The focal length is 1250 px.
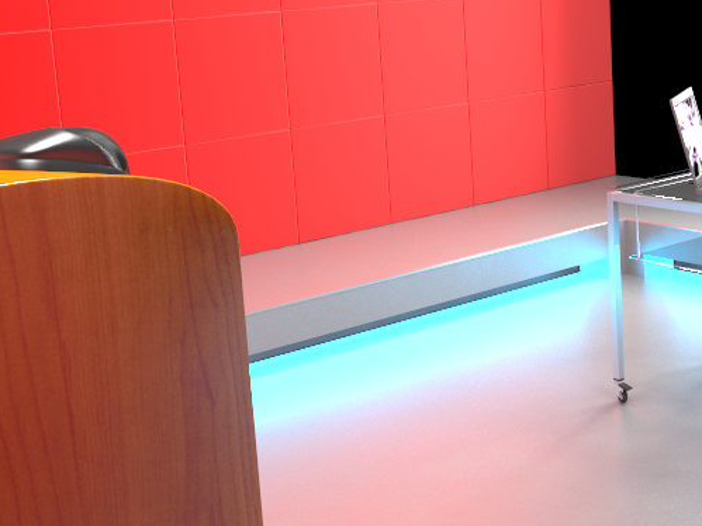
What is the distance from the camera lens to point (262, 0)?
16.8ft

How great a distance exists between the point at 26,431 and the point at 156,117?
434cm

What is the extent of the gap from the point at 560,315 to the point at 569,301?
0.68ft

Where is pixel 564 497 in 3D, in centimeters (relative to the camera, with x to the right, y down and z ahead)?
(56, 61, 331)

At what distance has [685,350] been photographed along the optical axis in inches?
173

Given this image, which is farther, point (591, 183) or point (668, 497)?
point (591, 183)

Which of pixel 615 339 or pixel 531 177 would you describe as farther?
pixel 531 177

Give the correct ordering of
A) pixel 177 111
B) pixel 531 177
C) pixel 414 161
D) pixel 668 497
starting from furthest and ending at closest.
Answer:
1. pixel 531 177
2. pixel 414 161
3. pixel 177 111
4. pixel 668 497

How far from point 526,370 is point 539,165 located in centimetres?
207

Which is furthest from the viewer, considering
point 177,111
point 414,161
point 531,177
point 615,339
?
point 531,177

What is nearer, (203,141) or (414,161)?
(203,141)

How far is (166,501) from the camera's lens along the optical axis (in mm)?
791

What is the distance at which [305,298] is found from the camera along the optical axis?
4507mm

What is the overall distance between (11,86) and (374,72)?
1641mm

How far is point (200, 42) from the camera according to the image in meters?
5.00

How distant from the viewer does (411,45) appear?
18.4 ft

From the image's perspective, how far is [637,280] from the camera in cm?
537

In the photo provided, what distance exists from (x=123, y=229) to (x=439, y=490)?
278 centimetres

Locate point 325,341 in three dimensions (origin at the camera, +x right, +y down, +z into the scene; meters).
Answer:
(-0.10, 0.30, 4.83)

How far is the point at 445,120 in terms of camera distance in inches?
228

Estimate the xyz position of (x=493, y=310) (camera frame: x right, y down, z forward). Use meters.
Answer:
(0.58, 0.19, 5.09)

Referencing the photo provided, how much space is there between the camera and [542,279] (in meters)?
5.47

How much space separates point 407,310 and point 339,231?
852 millimetres
